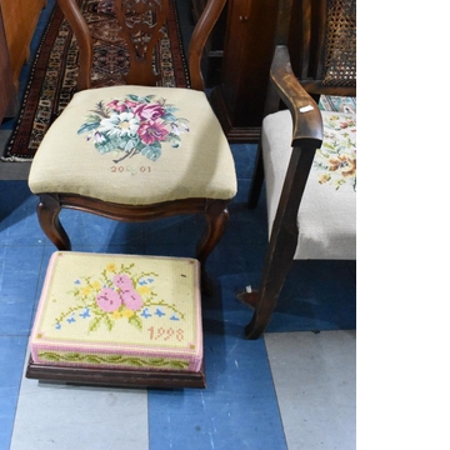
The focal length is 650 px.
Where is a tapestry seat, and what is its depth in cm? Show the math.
Location: (136, 148)
Edge pixels: (36, 153), (229, 148)
Apparent size = sqrt((229 - 36)^2 + (153 - 148)^2) = 193 px
Actual size: about 40.0 cm
Depth = focal length * actual size / apparent size = 650 * 40.0 / 193 = 134.7 cm
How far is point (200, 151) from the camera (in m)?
1.355
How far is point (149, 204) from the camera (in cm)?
132.9
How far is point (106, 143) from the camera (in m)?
1.365
